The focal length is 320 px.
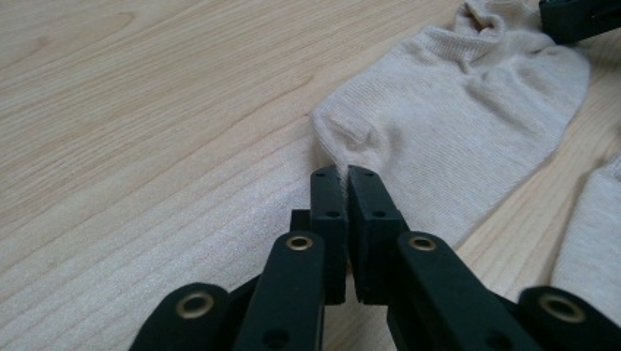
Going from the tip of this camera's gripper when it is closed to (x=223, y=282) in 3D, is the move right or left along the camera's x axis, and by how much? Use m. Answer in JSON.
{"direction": "left", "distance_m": 0.037}

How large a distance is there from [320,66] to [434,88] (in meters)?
0.054

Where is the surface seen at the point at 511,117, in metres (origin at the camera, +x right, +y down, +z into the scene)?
(0.082, -0.024, 0.128)

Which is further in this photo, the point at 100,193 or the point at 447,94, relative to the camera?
the point at 447,94

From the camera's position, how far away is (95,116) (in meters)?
0.131

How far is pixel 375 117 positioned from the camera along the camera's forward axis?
4.91 inches

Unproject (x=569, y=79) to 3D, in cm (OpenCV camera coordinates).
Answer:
(12.4, -4.6, 15.2)

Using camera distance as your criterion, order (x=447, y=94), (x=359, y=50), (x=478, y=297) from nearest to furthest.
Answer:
(x=478, y=297) < (x=447, y=94) < (x=359, y=50)

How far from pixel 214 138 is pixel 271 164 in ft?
0.087

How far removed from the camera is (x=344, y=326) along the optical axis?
0.096m

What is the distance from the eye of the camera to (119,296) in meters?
0.097

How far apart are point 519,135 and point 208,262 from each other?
0.125m

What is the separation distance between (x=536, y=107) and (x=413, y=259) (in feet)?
0.363

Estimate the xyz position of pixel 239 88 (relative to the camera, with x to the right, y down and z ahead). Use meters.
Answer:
(-0.032, -0.040, 0.144)

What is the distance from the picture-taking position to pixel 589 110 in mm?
146

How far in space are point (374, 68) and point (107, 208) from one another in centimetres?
12.4

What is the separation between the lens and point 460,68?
0.154 m

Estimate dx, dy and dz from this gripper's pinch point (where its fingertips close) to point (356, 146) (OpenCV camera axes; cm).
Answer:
(0.7, -1.8, 0.0)

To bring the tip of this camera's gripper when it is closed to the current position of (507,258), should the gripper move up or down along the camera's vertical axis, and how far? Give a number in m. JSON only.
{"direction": "down", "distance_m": 0.021}

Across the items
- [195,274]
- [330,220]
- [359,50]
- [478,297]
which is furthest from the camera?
[359,50]

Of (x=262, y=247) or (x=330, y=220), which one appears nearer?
(x=330, y=220)

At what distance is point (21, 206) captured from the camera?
4.31 inches

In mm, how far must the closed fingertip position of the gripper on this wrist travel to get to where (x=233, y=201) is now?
38

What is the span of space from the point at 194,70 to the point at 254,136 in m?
0.049

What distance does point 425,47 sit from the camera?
16.0 cm

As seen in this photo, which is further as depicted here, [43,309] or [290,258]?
[43,309]

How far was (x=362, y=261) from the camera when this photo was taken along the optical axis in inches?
3.02
